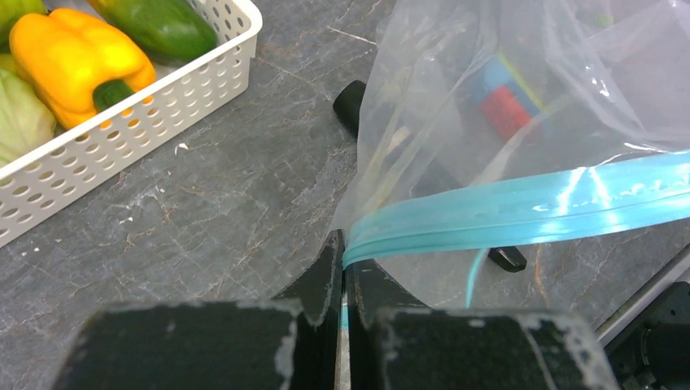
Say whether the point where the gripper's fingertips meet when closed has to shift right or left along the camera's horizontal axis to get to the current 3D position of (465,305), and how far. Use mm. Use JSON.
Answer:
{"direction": "right", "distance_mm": 108}

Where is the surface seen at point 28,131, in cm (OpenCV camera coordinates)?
(-19.4, -3.9, 21.1)

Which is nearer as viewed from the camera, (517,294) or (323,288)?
(323,288)

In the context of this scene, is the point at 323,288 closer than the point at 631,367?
Yes

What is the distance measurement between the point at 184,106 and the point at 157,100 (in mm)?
32

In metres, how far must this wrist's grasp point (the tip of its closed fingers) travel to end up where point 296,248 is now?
0.156

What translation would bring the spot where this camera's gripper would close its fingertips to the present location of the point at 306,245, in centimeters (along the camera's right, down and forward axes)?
(-3.6, 2.4, 15.0)

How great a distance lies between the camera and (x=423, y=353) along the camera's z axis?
0.031 metres

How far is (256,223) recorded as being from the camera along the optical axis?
294 millimetres

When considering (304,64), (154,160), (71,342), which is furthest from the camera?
(304,64)

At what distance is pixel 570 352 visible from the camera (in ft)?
0.101

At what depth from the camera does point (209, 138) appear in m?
0.305

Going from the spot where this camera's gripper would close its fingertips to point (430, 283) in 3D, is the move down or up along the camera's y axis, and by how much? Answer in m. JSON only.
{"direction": "down", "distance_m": 0.061}

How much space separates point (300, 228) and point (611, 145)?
275mm

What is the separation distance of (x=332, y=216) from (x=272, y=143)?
8.6 centimetres

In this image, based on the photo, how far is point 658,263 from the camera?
15.81 inches

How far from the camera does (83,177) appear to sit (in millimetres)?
244

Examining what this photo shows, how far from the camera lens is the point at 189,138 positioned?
0.986 feet

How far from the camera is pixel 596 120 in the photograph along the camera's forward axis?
0.303 meters

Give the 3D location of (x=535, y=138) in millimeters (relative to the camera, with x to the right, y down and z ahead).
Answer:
(165, -51, 312)

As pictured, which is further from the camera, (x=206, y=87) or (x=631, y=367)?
(x=631, y=367)

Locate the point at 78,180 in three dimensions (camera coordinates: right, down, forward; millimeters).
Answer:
(-189, -11, 242)

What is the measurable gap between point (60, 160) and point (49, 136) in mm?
29

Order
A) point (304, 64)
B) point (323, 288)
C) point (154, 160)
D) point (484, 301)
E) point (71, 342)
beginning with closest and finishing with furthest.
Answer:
point (323, 288), point (71, 342), point (154, 160), point (484, 301), point (304, 64)

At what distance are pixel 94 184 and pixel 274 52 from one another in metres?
0.200

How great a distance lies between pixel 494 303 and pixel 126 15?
39.5 centimetres

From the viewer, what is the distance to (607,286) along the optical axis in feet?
1.218
